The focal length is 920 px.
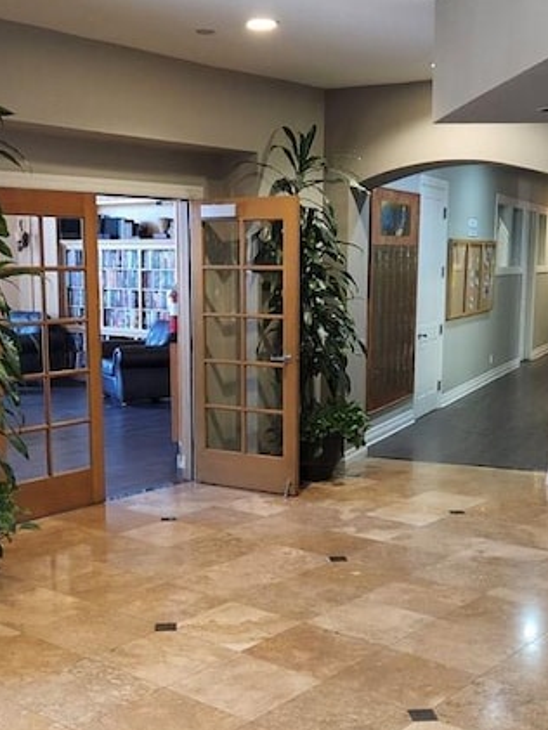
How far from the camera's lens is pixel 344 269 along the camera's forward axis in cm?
711

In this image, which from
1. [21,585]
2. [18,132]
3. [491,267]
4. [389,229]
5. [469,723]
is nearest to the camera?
[469,723]

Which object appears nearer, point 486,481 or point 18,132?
point 18,132

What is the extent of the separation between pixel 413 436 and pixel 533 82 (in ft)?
16.9

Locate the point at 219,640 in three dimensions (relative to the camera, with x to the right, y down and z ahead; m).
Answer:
(-0.24, 1.21, 3.94)

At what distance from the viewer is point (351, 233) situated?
7260 mm

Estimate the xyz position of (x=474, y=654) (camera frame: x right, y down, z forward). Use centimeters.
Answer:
(84, 122, 381)

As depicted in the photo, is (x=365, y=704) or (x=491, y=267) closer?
(x=365, y=704)

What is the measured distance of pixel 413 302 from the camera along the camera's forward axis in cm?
900

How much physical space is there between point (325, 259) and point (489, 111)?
7.72ft

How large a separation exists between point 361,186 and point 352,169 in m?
0.16

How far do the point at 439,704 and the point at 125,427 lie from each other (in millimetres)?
6361

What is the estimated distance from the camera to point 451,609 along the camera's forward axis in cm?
431

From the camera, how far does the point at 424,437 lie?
867 centimetres

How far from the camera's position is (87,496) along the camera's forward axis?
613cm

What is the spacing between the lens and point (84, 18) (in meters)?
5.03

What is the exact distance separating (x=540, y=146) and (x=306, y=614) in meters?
3.94

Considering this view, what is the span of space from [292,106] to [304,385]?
6.95 ft

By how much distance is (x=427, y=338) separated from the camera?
9644 millimetres

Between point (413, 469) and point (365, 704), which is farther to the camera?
point (413, 469)

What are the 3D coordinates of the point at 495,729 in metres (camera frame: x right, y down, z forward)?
(0.78, 1.29, 3.17)

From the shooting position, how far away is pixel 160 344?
11118mm

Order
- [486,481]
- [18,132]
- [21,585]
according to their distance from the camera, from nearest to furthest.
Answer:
[21,585] → [18,132] → [486,481]
